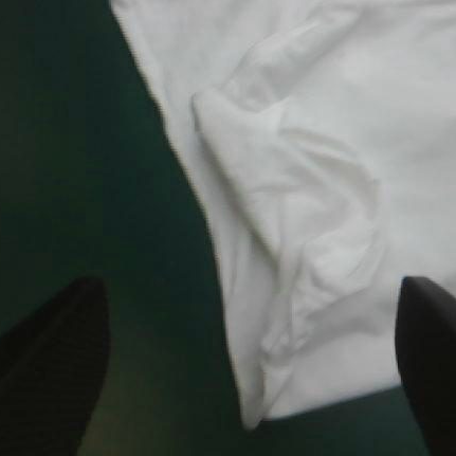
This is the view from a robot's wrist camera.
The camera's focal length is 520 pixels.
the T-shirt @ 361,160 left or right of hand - right
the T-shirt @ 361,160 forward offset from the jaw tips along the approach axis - 8 in
